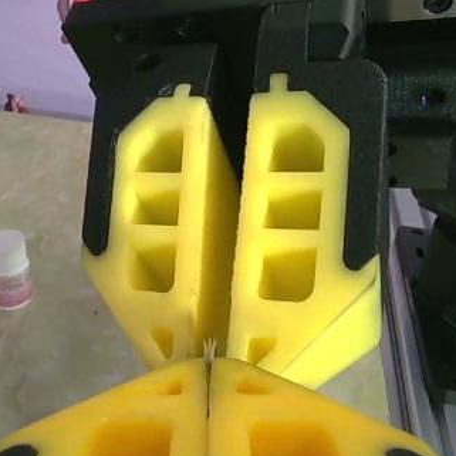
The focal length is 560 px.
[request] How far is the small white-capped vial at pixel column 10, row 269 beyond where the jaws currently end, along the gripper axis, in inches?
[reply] ~8.9 in
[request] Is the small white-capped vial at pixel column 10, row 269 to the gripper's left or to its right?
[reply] left
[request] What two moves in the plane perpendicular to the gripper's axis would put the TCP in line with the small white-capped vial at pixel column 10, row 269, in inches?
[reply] left 5.3 in / down 6.5 in
